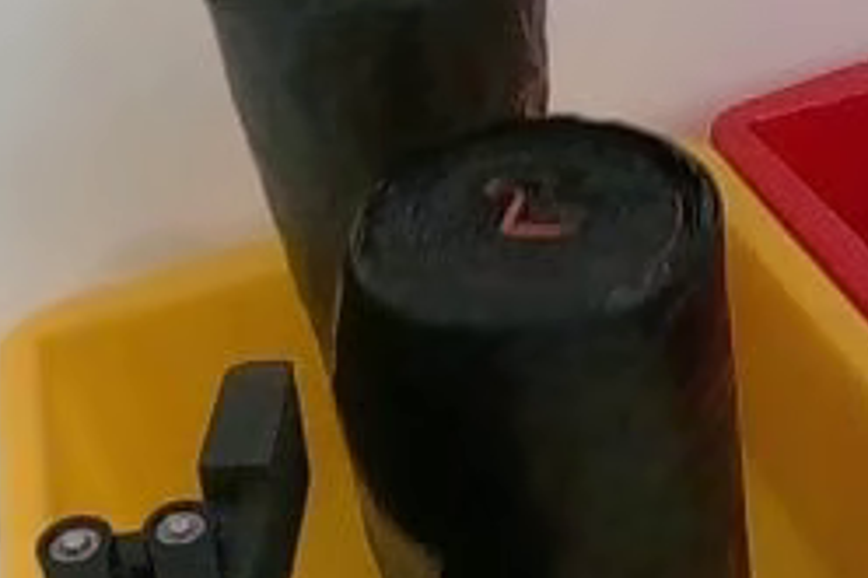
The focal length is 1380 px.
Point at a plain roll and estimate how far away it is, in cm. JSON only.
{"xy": [355, 36], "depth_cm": 22.6}
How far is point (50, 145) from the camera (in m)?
0.331
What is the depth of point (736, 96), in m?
0.397
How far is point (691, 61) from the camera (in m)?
0.386
